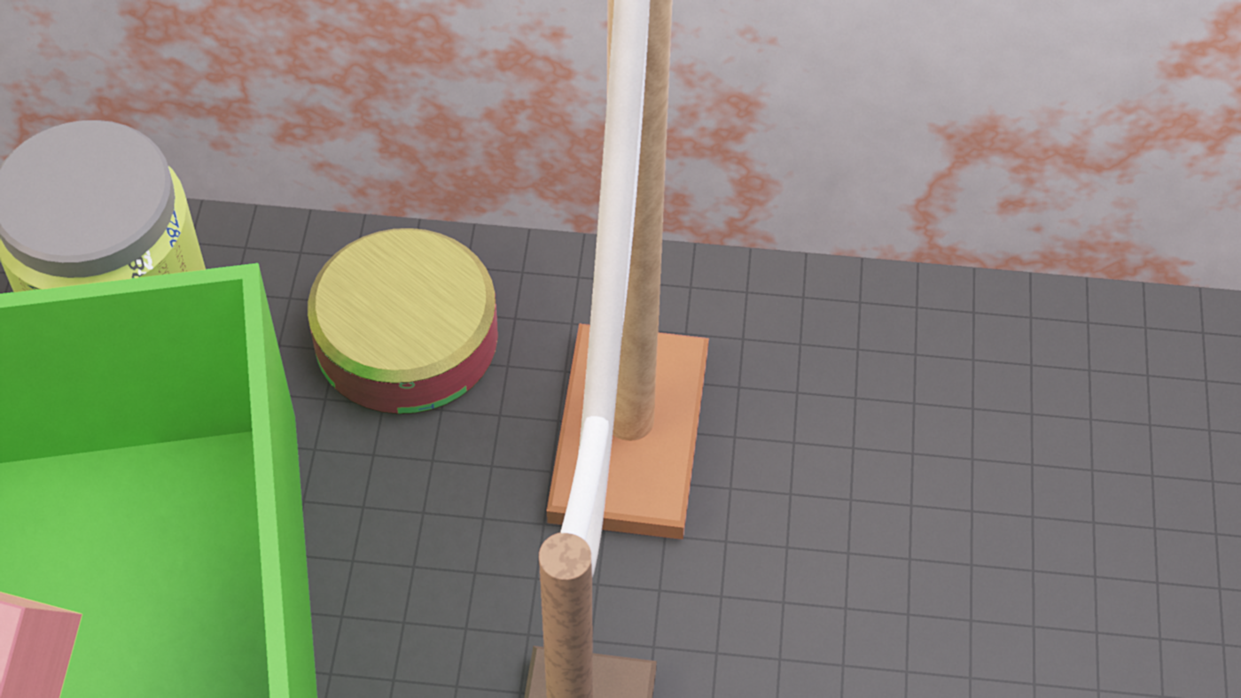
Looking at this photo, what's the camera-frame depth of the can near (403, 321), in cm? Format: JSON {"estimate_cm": 91.6}
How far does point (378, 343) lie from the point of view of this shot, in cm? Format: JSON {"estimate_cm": 91.0}
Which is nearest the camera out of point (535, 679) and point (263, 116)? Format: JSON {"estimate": "point (535, 679)"}
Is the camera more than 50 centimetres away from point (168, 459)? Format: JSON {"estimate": true}
